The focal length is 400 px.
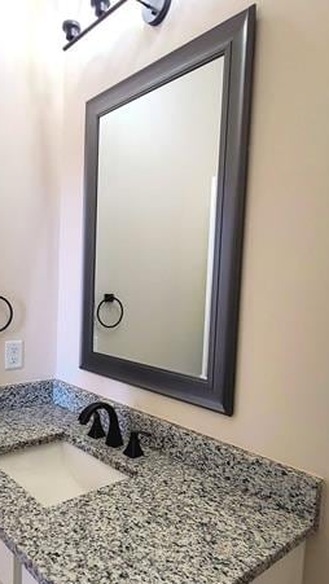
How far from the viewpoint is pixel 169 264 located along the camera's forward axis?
1.34 m

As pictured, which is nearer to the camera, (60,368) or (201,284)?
(201,284)

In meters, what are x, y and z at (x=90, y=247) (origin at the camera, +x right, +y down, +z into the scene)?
(-0.30, -0.16, 1.59)

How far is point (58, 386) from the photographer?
1725mm

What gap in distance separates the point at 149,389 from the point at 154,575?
635mm

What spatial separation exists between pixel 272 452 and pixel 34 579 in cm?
60

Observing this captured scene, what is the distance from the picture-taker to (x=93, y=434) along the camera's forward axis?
4.41 feet

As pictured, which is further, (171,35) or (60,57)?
(60,57)

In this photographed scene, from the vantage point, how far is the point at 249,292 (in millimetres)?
1045

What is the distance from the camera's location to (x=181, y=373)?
1.20 m

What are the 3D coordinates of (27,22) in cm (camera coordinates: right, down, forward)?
(-55, -106, 168)

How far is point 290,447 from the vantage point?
945mm

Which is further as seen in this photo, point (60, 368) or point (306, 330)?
point (60, 368)

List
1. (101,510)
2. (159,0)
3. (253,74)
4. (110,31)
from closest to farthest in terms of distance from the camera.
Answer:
(101,510)
(253,74)
(159,0)
(110,31)

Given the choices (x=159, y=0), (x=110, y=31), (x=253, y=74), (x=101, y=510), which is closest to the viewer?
(x=101, y=510)

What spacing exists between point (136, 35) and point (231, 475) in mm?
1412

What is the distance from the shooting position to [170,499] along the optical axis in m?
0.96

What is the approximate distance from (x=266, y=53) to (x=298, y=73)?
0.12 metres

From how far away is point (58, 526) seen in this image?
2.68 ft

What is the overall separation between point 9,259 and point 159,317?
2.29 ft

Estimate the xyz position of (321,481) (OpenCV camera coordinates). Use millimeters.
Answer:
(354, 431, 890)

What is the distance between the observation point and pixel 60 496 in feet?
4.11

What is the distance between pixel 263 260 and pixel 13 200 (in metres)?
1.09
